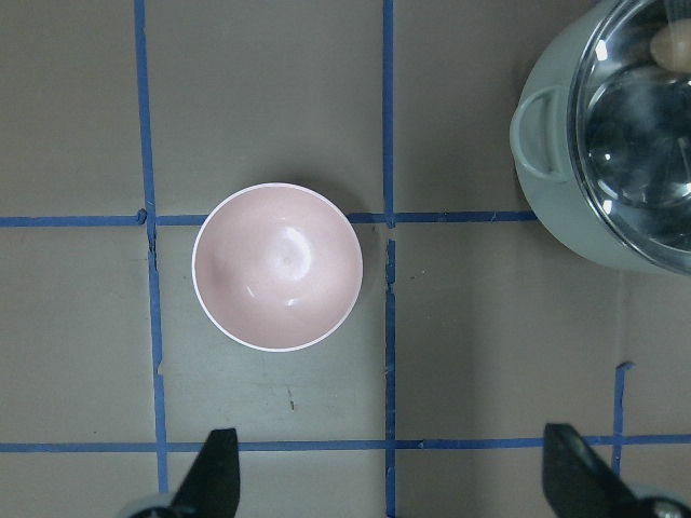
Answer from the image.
1. Does the gap between the lens and pixel (x=188, y=232) exceed 70 centimetres? Reply YES or NO.
NO
2. Does the gap between the lens and pixel (x=483, y=116) exceed 70 centimetres? Reply YES or NO.
NO
3. Does the gap between the lens and pixel (x=408, y=89) exceed 20 centimetres? Reply YES or NO.
YES
4. Does the gap between the lens and pixel (x=547, y=158) exceed 100 centimetres? Reply YES or NO.
NO
